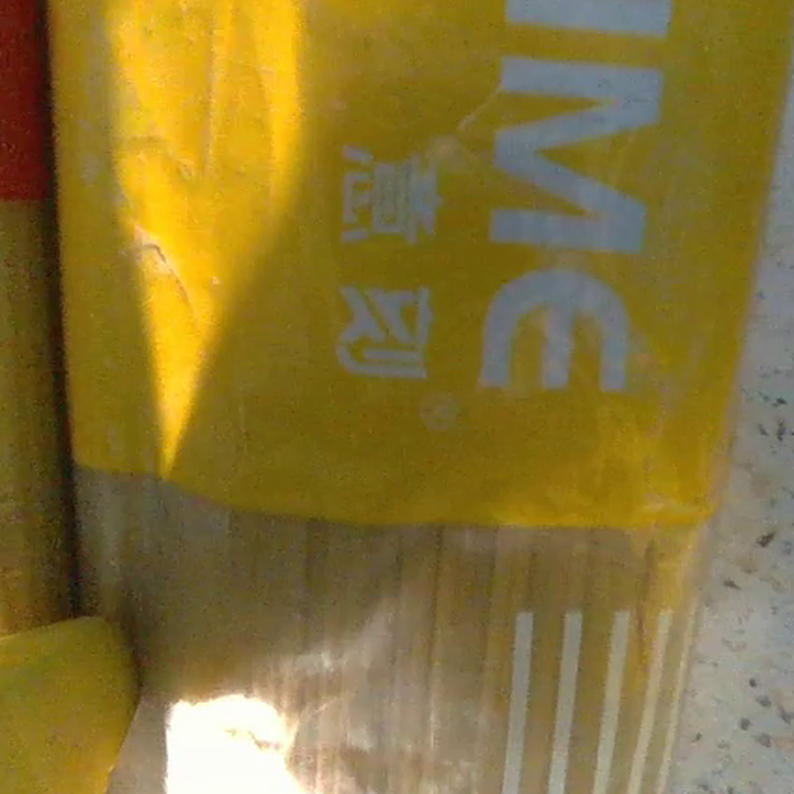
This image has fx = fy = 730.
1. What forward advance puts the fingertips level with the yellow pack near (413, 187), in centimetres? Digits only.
1.1
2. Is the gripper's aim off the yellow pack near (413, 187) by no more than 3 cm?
no
